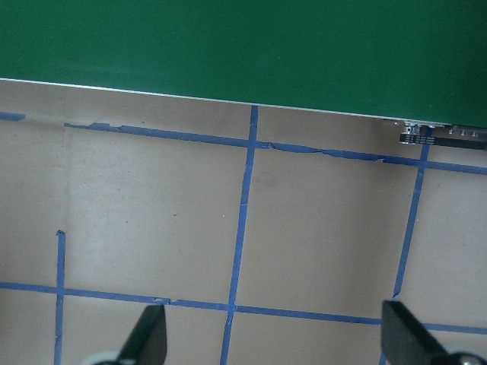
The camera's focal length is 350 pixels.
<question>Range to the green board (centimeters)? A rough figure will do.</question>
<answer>40</answer>
